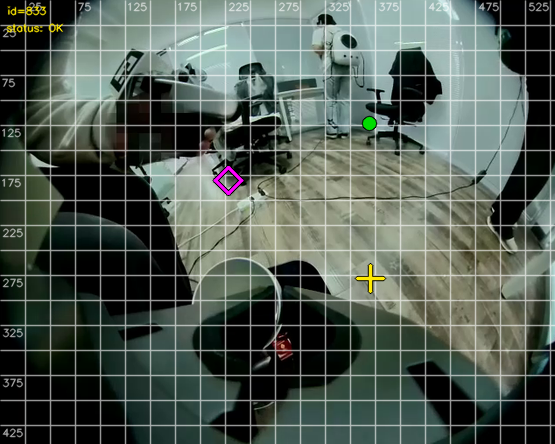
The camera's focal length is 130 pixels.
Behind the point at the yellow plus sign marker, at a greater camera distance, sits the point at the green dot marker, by 1151 mm.
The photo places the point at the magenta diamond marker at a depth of 1321 mm.
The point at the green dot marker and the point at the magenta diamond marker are 2250 mm apart.
